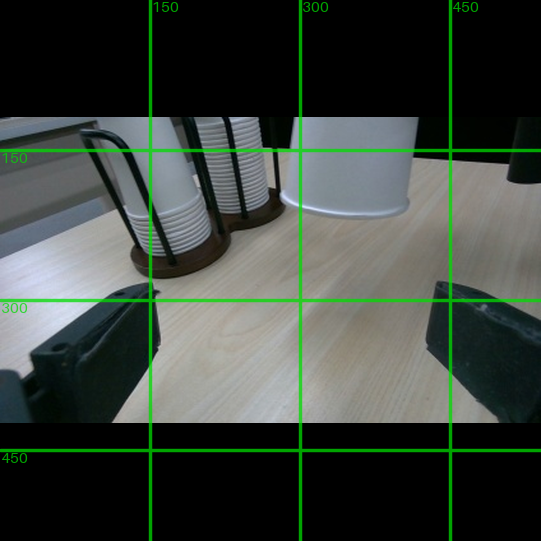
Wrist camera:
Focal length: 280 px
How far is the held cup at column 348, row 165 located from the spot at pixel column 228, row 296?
144 millimeters.

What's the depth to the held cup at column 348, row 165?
132 millimeters.

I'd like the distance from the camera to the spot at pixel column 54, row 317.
239 millimeters.

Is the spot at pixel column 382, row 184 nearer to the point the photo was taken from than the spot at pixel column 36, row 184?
Yes.

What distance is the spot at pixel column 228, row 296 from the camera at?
235 millimeters.

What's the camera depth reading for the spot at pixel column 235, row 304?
226 millimeters.

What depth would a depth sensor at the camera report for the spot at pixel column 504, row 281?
211 millimeters.

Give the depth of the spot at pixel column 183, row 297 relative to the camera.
241 millimeters.

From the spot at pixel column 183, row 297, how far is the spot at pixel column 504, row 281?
258 millimeters.

